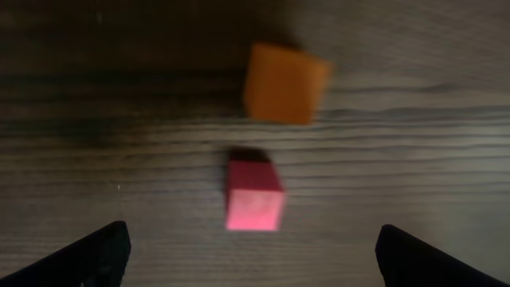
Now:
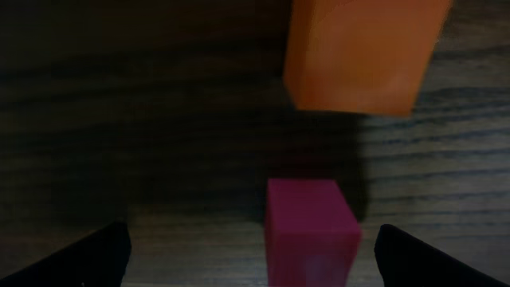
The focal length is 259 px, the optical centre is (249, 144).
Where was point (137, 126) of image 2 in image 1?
[139, 119]
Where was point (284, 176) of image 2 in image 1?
[239, 159]
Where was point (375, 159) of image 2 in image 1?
[298, 150]
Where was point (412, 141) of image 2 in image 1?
[321, 140]
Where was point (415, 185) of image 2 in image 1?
[323, 168]
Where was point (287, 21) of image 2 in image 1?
[246, 61]
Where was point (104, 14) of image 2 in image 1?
[126, 45]
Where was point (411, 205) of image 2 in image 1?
[321, 182]
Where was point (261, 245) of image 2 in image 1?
[221, 208]
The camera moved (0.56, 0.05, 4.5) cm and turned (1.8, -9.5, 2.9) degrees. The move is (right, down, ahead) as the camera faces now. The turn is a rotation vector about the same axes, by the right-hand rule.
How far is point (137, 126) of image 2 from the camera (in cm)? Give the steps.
Match in image 1: (139, 119)
Lens distortion: small
Without the rotation = (139, 119) rotated by (-1.8, 9.5, -2.9) degrees = (186, 133)
Shift in x = 186 - 137 = 49 px
Pixels from centre = 186 - 249 = -63 px
Depth = (focal length × move right - pixels from centre × move ahead) / shift = (259 × 0.56 - (-63) × 4.5) / 49 = (145.04 - (-283.5)) / 49 = 428.54 / 49 = 8.7 cm
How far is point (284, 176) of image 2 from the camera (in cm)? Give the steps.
Match in image 1: (239, 159)
Lens distortion: small
Without the rotation = (239, 159) rotated by (-1.8, 9.5, -2.9) degrees = (283, 167)
Shift in y = 167 - 176 = -9 px, too small to triangulate
Estimated depth ≈ 9.7 cm
